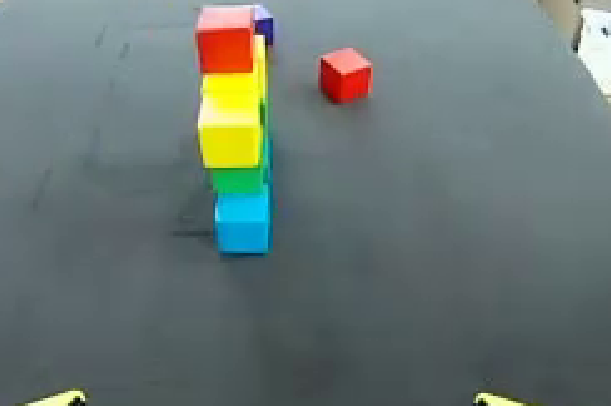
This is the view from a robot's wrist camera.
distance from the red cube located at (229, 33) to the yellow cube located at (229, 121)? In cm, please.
5.2 cm.

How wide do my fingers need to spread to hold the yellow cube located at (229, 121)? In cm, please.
3.3 cm.

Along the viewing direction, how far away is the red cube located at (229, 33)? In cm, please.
28.0 cm.

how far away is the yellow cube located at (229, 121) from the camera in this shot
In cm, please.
27.3 cm.

